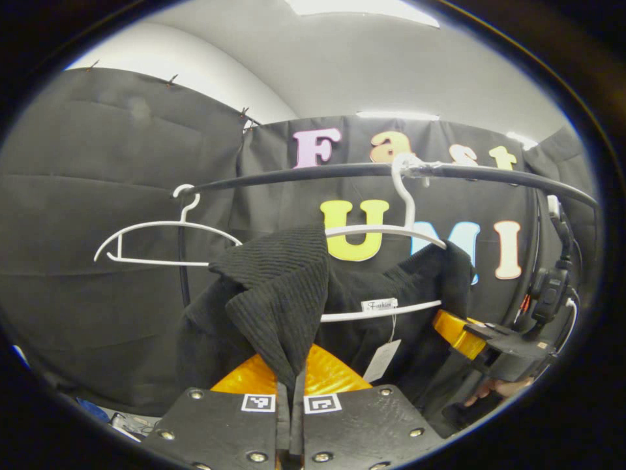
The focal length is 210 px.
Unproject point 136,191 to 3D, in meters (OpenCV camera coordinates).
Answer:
(-0.768, -0.227, 0.657)

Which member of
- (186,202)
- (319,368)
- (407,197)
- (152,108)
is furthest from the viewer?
(152,108)

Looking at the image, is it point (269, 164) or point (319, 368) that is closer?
point (319, 368)

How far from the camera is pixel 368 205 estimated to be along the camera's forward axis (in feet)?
3.038

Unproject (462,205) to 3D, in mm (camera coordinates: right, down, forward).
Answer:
(670, -146, 744)

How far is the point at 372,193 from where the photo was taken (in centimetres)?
94.5

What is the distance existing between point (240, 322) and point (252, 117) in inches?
70.52

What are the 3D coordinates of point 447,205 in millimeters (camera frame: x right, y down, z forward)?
(598, -148, 774)

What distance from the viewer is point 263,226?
1082 millimetres

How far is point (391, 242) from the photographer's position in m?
0.871

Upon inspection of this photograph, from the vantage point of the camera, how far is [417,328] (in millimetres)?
235

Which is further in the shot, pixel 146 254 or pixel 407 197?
pixel 146 254

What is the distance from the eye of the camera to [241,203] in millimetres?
1137

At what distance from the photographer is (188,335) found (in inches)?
5.12

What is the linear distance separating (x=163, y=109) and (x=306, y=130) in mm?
869

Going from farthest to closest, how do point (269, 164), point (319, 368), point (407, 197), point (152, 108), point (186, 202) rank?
point (269, 164) > point (152, 108) > point (186, 202) > point (407, 197) > point (319, 368)

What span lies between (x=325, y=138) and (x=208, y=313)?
1.204m

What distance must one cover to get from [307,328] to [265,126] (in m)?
1.461

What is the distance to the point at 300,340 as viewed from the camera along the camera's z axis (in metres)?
0.101

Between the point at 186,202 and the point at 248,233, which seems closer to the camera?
the point at 186,202

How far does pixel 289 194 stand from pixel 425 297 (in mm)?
941

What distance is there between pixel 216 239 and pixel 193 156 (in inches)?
21.69

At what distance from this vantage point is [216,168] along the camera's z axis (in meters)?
1.071
